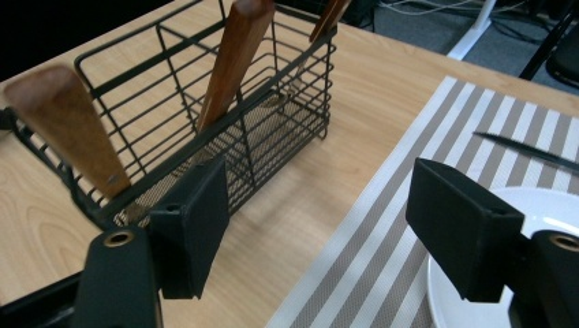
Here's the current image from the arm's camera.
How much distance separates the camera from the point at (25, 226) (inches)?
The point at (25, 226) sits about 10.8 inches away.
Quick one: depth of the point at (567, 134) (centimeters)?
It's 31.3 centimeters away.
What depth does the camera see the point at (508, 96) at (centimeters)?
I'd estimate 35.5 centimeters.
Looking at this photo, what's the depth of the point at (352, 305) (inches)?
It's 8.6 inches away.
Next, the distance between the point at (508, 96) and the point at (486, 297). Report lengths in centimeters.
Estimated: 37.5 centimeters.
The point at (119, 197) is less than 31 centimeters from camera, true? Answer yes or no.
yes
